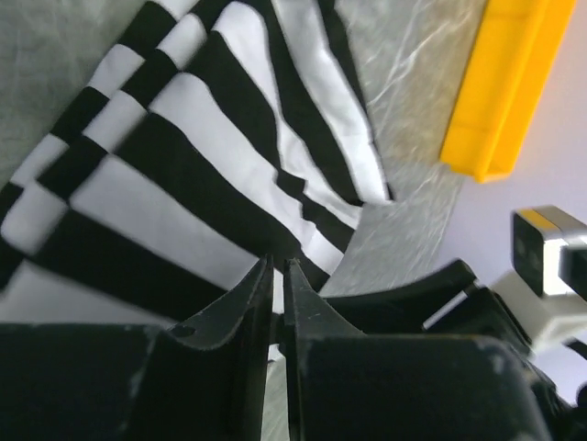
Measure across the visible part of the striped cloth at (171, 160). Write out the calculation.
Real size ≈ 17.2 cm
Edges: (26, 160), (380, 160)
Size in the image = 380 - 26 = 354 px
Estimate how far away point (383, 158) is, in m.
0.34
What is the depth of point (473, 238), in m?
0.67
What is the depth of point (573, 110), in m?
0.57
